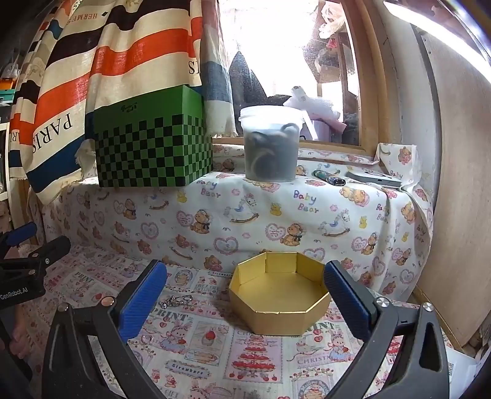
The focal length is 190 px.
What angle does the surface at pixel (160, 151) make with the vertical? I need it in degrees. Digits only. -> 4
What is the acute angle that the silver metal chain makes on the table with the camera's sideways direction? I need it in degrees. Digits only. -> 21
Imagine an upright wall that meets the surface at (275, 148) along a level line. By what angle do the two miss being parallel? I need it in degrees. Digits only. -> 7
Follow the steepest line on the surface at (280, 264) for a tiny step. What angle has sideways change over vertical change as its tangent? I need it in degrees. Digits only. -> 1
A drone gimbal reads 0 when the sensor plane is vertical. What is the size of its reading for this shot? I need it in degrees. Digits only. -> 15
